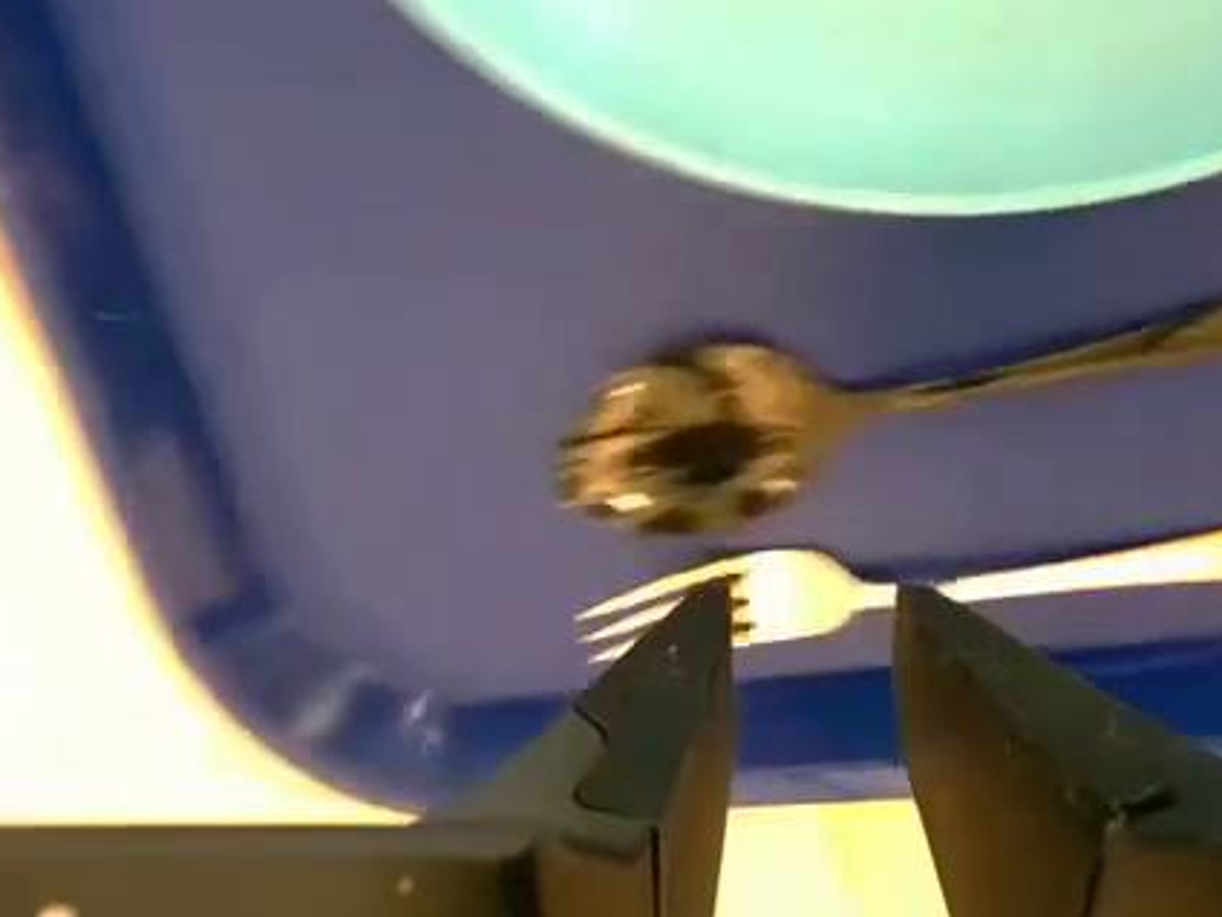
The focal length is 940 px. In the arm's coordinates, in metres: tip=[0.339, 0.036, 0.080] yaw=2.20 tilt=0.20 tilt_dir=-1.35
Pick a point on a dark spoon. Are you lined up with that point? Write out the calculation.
Dark spoon: pixel (958, 393)
Where the gripper would land: (861, 469)
Error right in the image ≈ 0.018 m
Error up in the image ≈ 0.016 m
Image right, in the arm's axes = (cos(yaw), sin(yaw)) = (cos(2.20), sin(2.20)) = (-0.589, 0.808)
Image up, in the arm's axes = (-sin(yaw), cos(yaw)) = (-0.808, -0.589)
Move = error right * image right + error up * image up = 0.018 * (-0.589, 0.808) + 0.016 * (-0.808, -0.589) = (-0.024, 0.005) m
Target = tip + move = (0.339, 0.036) + (-0.024, 0.005) = (0.315, 0.041) m
Distance to move = sqrt((-0.024)^2 + 0.005^2) = 0.025 m
Lined up (within 0.02 m)? 0.025 >= 0.02, so no
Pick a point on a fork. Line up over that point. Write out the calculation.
Fork: pixel (1160, 555)
Where the gripper would land: (861, 469)
Error right in the image ≈ 0.058 m
Error up in the image ≈ -0.014 m
Image right, in the arm's axes = (cos(yaw), sin(yaw)) = (cos(2.20), sin(2.20)) = (-0.589, 0.808)
Image up, in the arm's axes = (-sin(yaw), cos(yaw)) = (-0.808, -0.589)
Move = error right * image right + error up * image up = 0.058 * (-0.589, 0.808) + (-0.014) * (-0.808, -0.589) = (-0.023, 0.055) m
Target = tip + move = (0.339, 0.036) + (-0.023, 0.055) = (0.316, 0.091) m
Distance to move = sqrt((-0.023)^2 + 0.055^2) = 0.060 m
Lined up before moving (within 0.02 m)? 0.060 >= 0.02, so no
